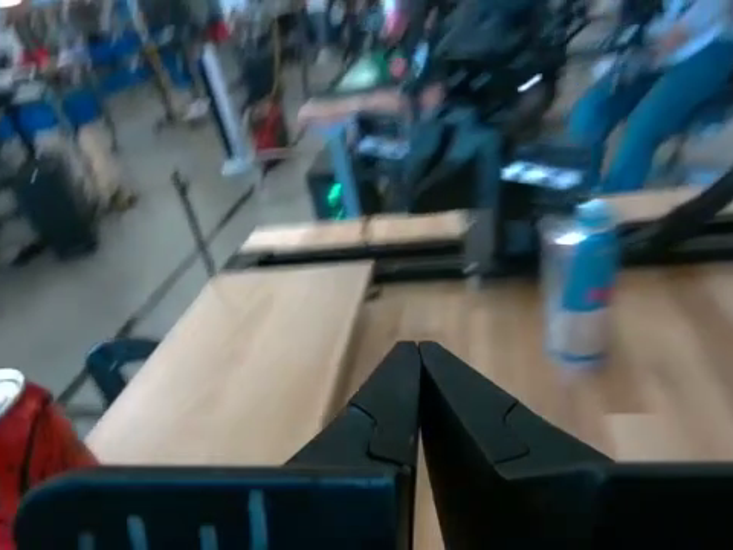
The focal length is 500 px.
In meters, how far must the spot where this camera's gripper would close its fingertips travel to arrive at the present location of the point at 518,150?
0.273

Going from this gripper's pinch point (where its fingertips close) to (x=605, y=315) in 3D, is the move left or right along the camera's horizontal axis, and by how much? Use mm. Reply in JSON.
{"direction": "right", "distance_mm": 178}

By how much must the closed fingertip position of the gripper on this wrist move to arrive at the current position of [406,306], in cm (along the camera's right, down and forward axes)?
(3.3, 1.5, 44.2)

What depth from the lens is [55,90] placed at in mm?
3854

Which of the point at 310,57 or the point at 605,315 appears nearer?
the point at 605,315

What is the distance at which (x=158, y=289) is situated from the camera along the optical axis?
8.428 ft

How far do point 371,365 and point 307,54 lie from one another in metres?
4.565

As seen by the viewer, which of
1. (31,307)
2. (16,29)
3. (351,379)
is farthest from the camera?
(16,29)

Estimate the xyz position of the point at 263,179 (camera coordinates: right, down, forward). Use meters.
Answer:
(-0.774, -0.716, 3.732)

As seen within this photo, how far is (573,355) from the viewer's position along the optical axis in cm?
41.1

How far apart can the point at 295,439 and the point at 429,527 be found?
0.364ft

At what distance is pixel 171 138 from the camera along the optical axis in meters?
5.004

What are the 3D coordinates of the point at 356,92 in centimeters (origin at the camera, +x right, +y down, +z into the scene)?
(-3.4, -61.5, 167.1)

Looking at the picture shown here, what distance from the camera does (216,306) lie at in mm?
543

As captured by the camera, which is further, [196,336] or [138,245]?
[138,245]

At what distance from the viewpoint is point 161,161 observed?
456.4cm

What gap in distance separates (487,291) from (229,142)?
12.323 feet

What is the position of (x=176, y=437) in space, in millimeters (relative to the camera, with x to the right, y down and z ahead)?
(-147, 126, 383)

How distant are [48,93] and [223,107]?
1354 mm

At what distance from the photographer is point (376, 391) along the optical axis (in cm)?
7.9

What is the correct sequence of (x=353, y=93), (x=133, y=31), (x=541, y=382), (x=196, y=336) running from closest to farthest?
(x=541, y=382) < (x=196, y=336) < (x=353, y=93) < (x=133, y=31)

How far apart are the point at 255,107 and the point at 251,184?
31.43 inches

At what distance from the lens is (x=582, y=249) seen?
1.164 ft

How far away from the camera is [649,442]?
1.144ft

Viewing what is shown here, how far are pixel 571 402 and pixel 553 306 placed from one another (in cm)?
7.9

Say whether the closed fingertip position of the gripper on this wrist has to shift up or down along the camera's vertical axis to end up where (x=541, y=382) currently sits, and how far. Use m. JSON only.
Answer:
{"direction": "down", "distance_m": 0.072}

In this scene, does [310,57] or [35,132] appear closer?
[35,132]
